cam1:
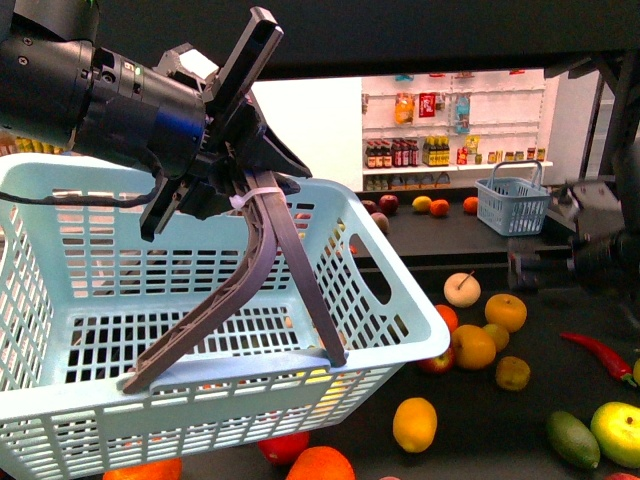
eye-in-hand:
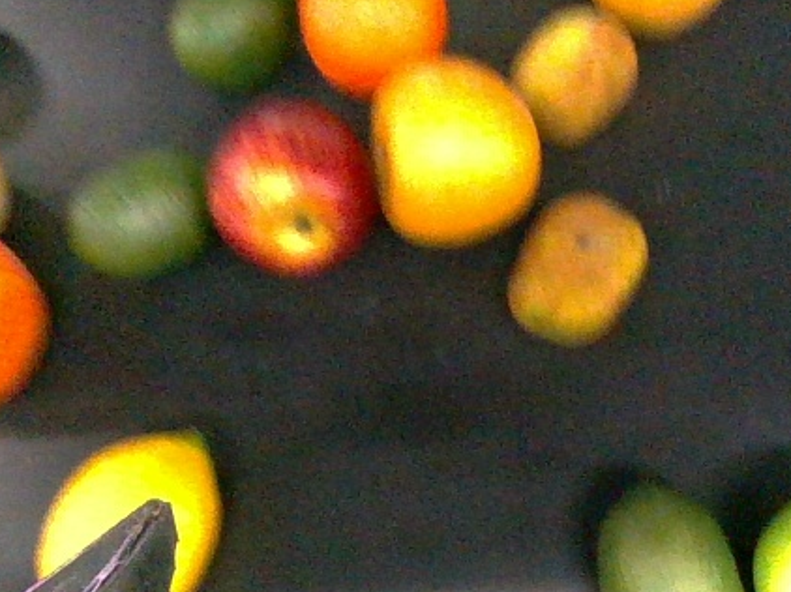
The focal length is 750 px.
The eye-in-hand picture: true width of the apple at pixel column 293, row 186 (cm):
7.0
